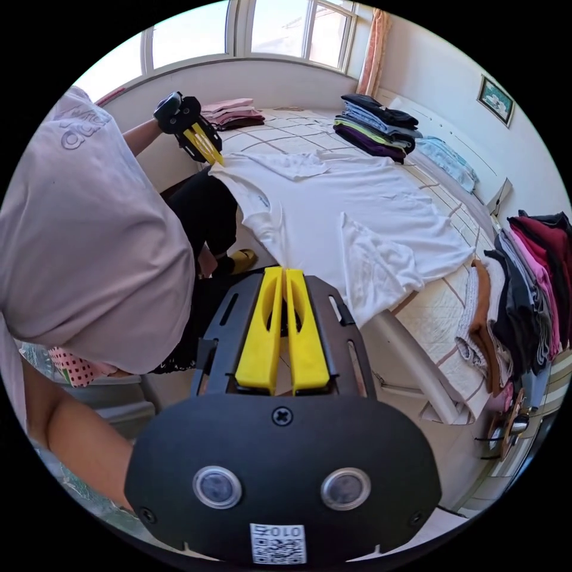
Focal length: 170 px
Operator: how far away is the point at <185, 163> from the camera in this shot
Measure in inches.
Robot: about 36.0 inches
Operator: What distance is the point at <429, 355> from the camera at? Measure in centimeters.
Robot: about 27.9 centimeters
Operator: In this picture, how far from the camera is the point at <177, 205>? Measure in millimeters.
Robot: about 368 millimeters
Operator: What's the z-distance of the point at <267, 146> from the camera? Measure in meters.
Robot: about 0.466 meters
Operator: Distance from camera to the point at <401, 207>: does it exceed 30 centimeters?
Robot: yes
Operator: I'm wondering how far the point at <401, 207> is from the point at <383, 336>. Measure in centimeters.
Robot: about 37.8 centimeters
